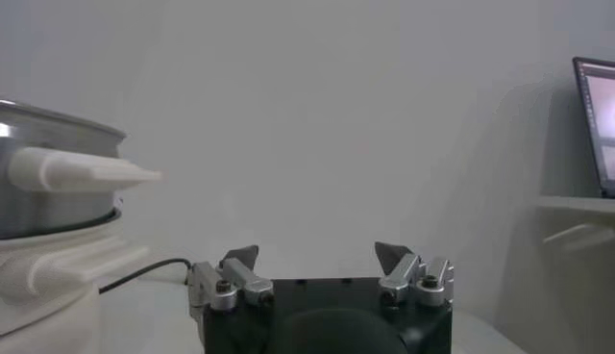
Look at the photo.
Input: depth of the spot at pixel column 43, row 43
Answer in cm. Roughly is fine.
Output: 50cm.
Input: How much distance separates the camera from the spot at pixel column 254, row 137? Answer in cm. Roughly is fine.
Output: 54cm.
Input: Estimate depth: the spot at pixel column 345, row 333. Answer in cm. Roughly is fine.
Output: 12cm.
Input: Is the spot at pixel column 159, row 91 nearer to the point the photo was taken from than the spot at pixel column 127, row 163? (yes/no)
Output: No.
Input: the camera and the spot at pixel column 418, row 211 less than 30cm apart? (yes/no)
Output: No.
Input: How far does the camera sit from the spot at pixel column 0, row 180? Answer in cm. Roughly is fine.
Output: 16cm.
